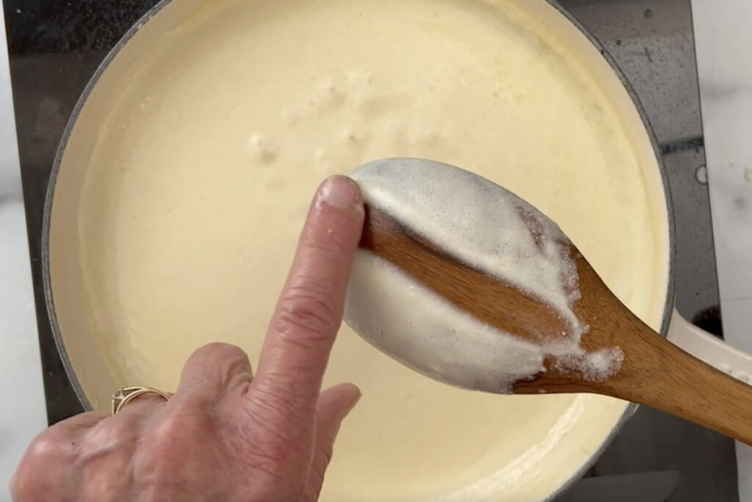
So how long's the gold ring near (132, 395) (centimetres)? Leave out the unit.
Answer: 2.0
